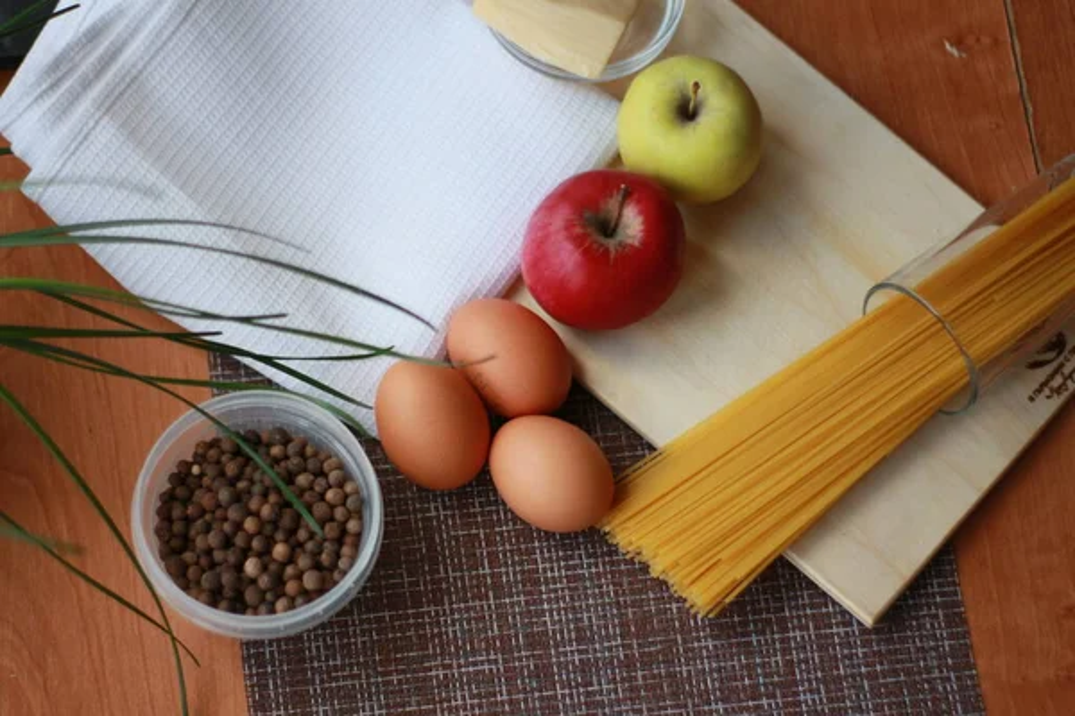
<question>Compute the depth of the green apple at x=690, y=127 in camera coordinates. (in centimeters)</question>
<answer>78.5 cm</answer>
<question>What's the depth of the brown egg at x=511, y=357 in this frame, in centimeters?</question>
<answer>76.9 cm</answer>
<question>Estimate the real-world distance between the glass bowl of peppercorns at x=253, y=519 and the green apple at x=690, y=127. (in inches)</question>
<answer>9.9 in</answer>
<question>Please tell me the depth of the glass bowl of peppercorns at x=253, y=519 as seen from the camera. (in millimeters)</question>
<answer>762 mm</answer>
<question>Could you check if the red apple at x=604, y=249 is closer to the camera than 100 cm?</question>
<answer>yes</answer>
